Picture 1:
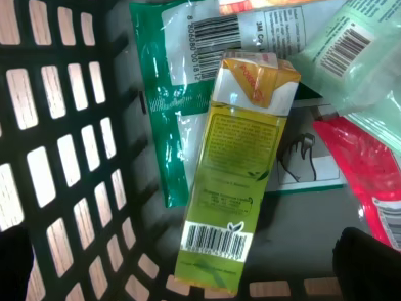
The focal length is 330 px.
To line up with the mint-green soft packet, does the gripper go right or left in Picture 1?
Right
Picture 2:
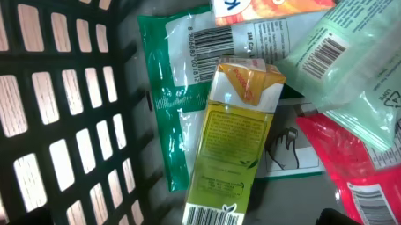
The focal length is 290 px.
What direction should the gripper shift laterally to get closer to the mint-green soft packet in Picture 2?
Right
